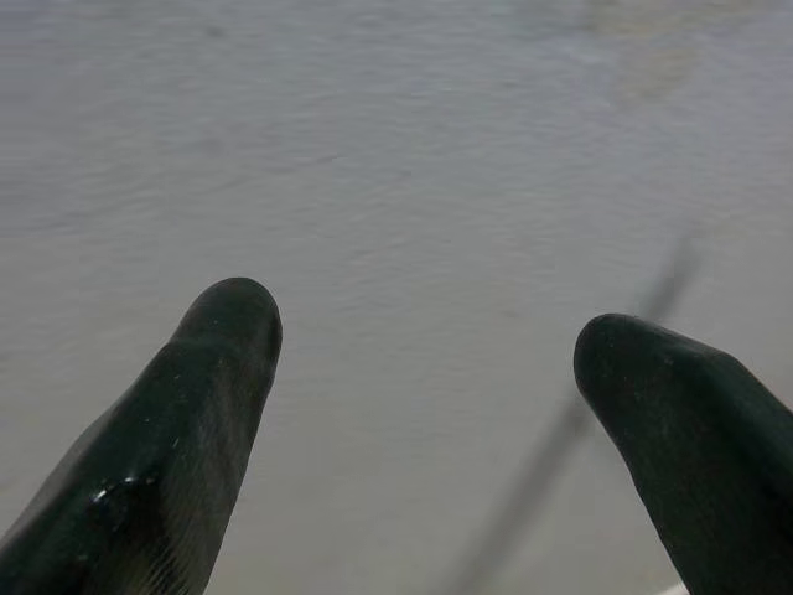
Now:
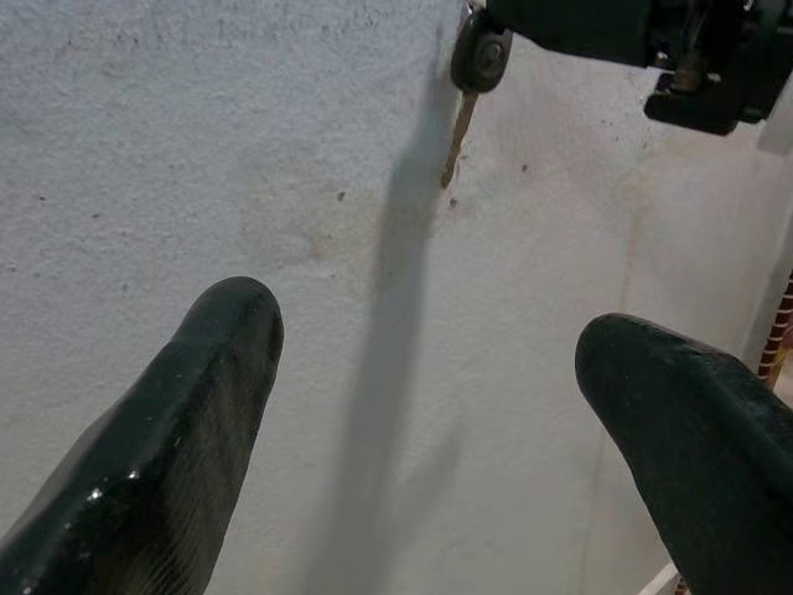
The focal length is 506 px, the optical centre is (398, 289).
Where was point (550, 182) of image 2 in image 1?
out of view
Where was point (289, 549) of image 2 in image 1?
[452, 404]
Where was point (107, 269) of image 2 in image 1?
out of view
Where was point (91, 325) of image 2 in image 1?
[297, 52]
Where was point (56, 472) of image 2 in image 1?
on the gripper
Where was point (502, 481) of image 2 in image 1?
hidden
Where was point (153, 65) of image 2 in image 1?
out of view
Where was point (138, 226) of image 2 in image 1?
out of view
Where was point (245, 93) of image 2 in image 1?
out of view
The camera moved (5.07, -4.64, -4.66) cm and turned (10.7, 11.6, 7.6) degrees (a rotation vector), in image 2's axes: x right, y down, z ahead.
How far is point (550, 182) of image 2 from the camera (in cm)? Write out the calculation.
Same point in image 1: out of view, so can't triangulate
Depth ≈ 30.7 cm
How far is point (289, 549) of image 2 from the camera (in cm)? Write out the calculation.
Same point in image 1: (452, 404)
Lens distortion: small
With the camera's turn undone = (452, 404) rotated by (-10.7, -11.6, -7.6) degrees = (372, 506)
Shift in x = 372 - 289 = 83 px
Pixels from centre = 372 - 398 = -26 px
Depth = (focal length × move right - pixels from centre × move ahead) / shift = (506 × 5.07 - (-26) × (-4.66)) / 83 = (2565.42 - 121.16) / 83 = 2444.26 / 83 = 29.4 cm
